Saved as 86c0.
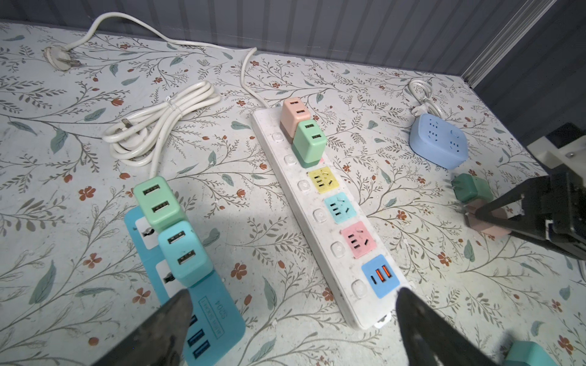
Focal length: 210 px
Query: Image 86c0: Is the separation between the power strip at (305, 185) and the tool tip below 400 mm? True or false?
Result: True.
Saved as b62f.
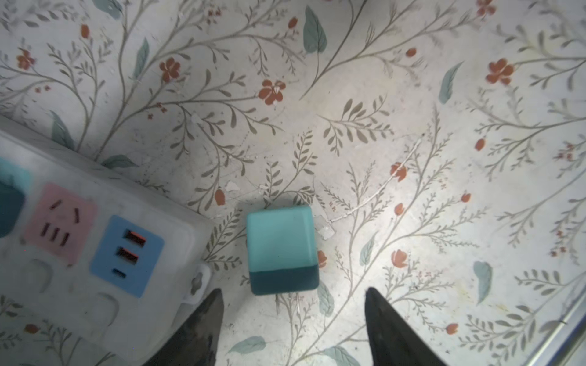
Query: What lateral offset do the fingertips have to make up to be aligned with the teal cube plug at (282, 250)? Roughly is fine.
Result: Left: 5 mm.
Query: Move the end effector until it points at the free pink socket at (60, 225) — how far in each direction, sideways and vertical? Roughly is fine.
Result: Left: 131 mm / up: 16 mm.
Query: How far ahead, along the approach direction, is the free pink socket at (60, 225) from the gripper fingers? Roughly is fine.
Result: Around 34 mm.
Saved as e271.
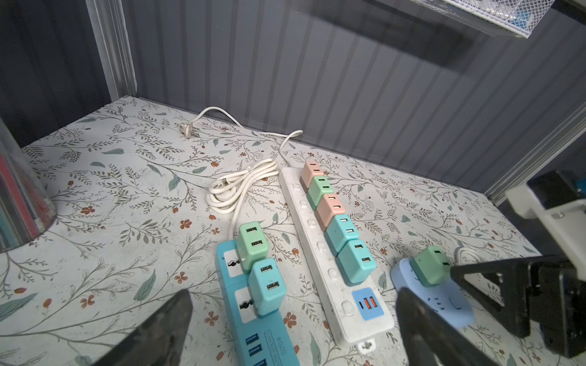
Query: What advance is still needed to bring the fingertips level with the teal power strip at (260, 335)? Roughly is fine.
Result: Around 62 mm.
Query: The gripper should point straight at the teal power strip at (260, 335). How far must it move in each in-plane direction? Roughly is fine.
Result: Left: 33 mm / down: 139 mm.
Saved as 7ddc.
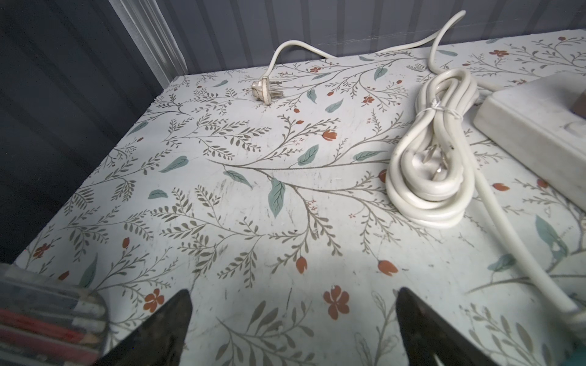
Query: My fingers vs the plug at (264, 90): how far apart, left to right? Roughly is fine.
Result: Left: 32 mm.
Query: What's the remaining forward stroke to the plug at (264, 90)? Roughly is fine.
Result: Around 213 mm.
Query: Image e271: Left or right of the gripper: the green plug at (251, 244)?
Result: Left.
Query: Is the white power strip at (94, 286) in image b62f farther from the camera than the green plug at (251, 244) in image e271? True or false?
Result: False.
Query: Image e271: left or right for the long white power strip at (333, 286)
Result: Right.
